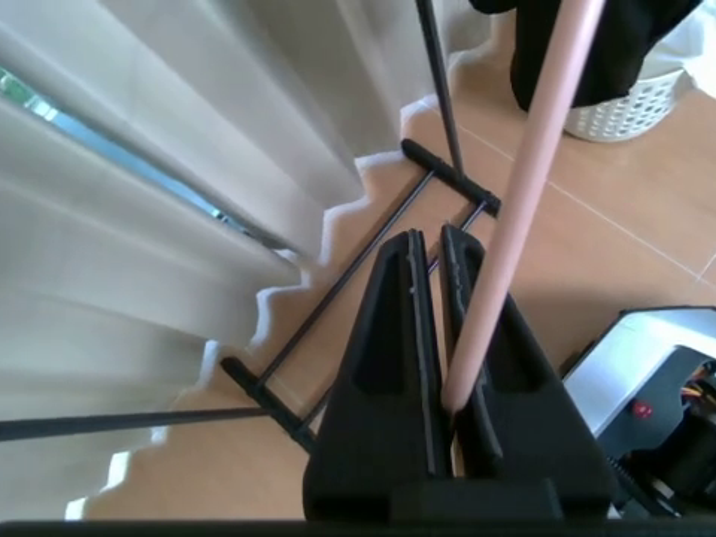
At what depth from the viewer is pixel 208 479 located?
4.230 ft

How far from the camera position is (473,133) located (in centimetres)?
130.5

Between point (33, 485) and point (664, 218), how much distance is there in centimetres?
155.2

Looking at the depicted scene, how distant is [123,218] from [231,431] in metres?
0.716

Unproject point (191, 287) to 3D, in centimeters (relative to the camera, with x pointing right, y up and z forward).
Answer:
(-34.7, -3.9, 104.4)

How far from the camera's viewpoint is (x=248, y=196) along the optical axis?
0.940 m

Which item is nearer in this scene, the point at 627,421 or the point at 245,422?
the point at 627,421

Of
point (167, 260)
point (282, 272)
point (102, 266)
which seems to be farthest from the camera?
point (282, 272)

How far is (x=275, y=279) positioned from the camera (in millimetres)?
1253

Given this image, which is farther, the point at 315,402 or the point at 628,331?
the point at 315,402

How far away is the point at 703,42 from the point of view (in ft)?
2.812

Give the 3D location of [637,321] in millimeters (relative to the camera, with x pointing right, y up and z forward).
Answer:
(512, -97, 851)

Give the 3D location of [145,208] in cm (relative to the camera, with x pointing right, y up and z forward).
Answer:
(-33.1, 9.5, 78.2)

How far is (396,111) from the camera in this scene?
4.165 feet

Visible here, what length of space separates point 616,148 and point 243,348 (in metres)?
1.090

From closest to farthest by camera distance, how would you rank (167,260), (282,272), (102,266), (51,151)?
(51,151), (102,266), (167,260), (282,272)

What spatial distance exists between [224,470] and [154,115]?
37.36 inches

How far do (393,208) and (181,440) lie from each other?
85.0 centimetres

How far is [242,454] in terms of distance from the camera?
4.198 feet

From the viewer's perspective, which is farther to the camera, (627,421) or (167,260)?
(167,260)

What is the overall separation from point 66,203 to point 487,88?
1063 mm

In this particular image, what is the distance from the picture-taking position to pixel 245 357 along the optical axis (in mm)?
1336

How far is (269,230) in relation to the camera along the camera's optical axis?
1.042 metres
